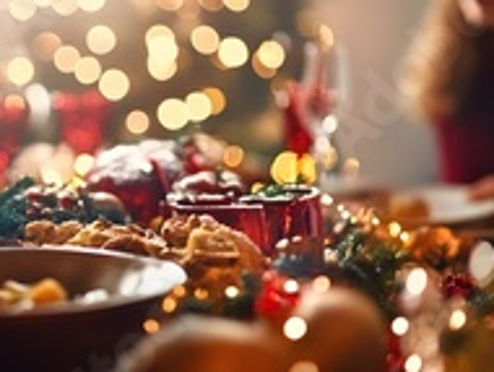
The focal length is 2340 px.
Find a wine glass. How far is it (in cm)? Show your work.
Position in the image: (323, 97)
Edges: (323, 27), (323, 180)
Size in pixels = 180 - 27 = 153 px
True size ≈ 17.5 cm
Depth = focal length * true size / size in pixels = 2340 * 17.5 / 153 = 267.6 cm
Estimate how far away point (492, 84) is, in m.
3.687
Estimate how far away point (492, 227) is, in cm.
224.7
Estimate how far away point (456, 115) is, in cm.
350.0
